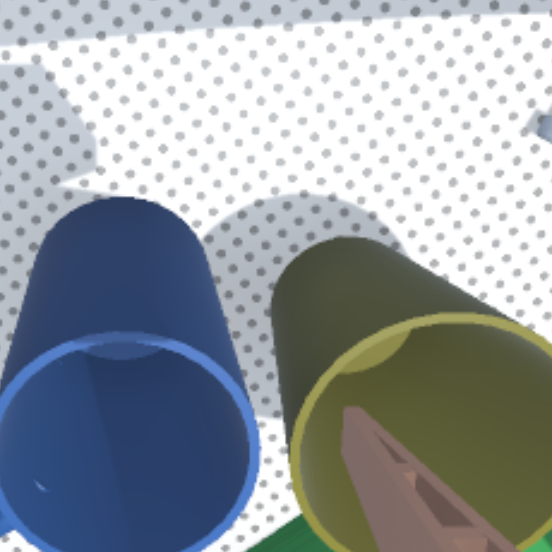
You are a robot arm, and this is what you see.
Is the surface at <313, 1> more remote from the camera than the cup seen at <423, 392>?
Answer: Nope
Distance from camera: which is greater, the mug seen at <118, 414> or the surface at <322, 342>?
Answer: mug seen at <118, 414>
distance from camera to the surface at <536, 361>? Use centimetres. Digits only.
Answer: 26
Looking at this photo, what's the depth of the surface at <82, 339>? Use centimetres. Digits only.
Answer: 19
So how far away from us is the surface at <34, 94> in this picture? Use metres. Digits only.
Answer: 0.27
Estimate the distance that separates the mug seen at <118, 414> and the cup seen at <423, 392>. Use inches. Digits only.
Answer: 5
